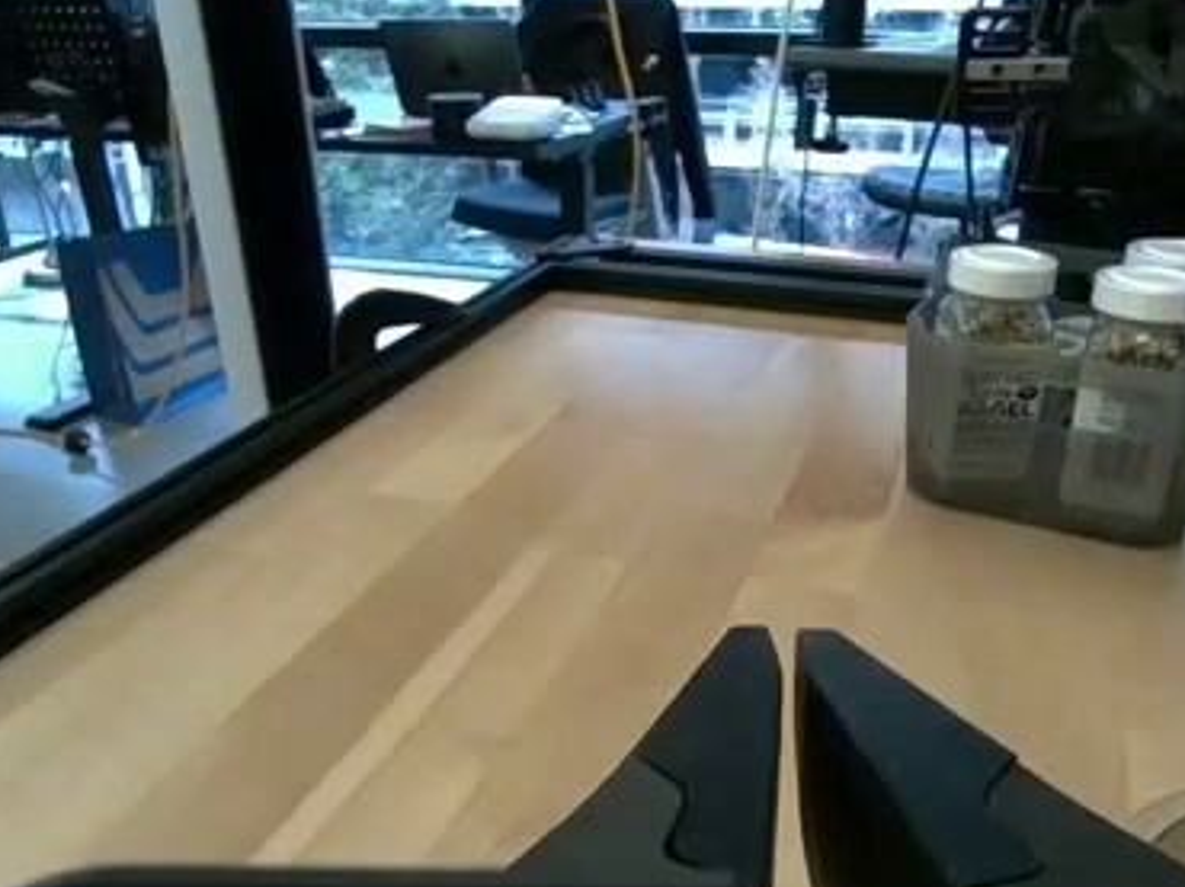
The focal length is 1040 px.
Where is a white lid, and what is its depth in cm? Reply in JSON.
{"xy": [994, 273], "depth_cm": 43.2}
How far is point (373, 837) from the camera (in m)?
0.296
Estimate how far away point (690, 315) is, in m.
0.735
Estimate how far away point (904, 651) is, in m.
0.378
